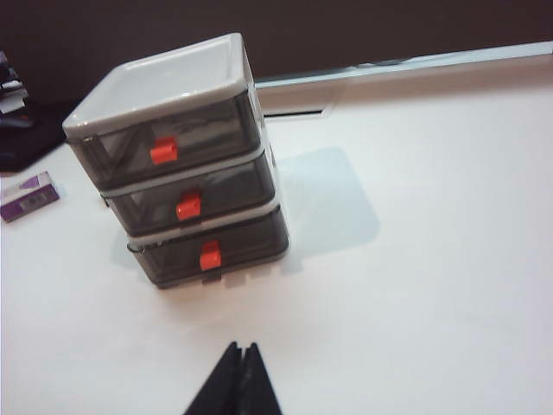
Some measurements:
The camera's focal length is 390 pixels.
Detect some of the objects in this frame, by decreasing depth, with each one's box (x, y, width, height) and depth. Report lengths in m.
- purple and white box: [0, 171, 59, 51]; 0.526 m
- gray plastic drawer organizer: [63, 34, 226, 254]; 0.276 m

